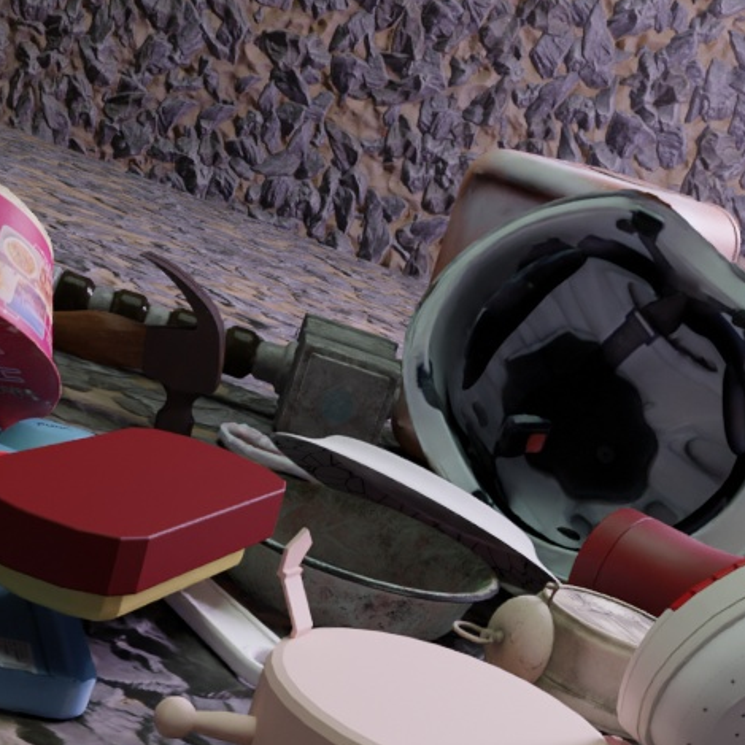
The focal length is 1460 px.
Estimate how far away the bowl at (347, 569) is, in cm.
74.3
